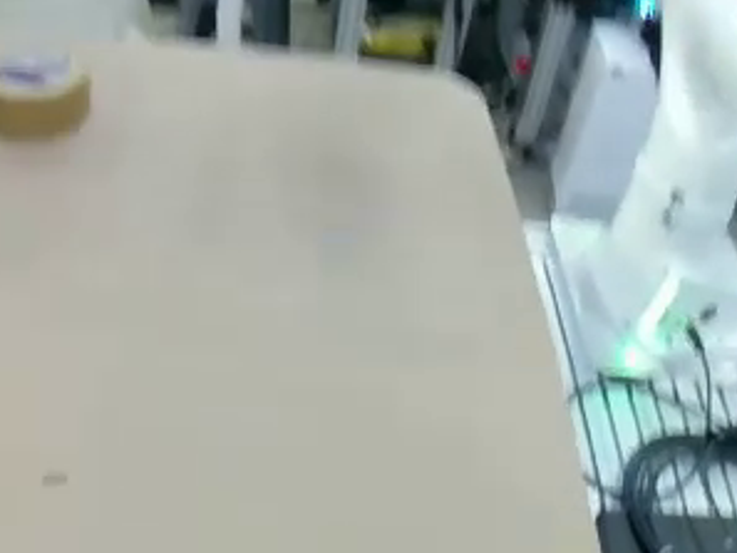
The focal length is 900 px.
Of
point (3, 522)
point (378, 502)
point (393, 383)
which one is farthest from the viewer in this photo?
point (393, 383)

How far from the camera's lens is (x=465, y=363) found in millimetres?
674

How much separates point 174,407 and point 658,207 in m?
0.529

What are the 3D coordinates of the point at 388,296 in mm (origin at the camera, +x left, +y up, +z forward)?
(-16, -15, 711)

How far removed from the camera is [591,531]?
578 millimetres

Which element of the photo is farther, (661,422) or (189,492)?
(661,422)

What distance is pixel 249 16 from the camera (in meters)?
2.486

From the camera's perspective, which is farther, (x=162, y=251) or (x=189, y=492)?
(x=162, y=251)

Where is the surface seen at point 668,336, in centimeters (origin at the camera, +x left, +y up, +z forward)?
(-32.1, -5.6, 92.2)

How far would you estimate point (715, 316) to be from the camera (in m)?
0.940

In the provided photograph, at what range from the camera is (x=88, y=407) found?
22.48 inches

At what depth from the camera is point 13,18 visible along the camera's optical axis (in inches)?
115.83

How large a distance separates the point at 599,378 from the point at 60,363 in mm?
553

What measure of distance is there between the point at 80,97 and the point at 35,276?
221 mm

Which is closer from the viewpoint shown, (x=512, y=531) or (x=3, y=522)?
(x=3, y=522)

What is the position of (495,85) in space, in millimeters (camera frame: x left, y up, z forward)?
(-396, 581, 2695)

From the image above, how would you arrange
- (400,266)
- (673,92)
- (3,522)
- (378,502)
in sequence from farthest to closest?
1. (673,92)
2. (400,266)
3. (378,502)
4. (3,522)

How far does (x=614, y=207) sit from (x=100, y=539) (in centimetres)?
212.3

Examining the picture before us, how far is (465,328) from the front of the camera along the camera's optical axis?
70.2cm

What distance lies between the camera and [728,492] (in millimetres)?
819

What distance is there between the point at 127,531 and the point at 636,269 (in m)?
0.607

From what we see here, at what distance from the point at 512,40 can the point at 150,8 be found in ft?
4.246

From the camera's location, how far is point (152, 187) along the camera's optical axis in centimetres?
76.2
